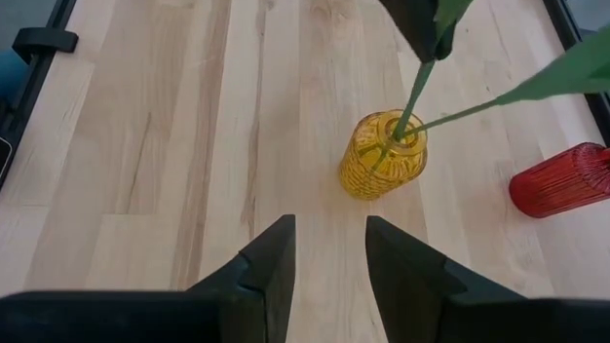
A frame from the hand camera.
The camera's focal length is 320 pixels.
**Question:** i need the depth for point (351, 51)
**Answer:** About 43.2 centimetres.

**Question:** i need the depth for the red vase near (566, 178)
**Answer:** About 31.9 centimetres.

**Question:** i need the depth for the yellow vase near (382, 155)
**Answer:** About 26.4 centimetres.

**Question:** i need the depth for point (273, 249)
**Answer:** About 7.6 centimetres.

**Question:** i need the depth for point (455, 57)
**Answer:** About 46.4 centimetres.

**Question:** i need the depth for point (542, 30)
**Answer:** About 52.6 centimetres.

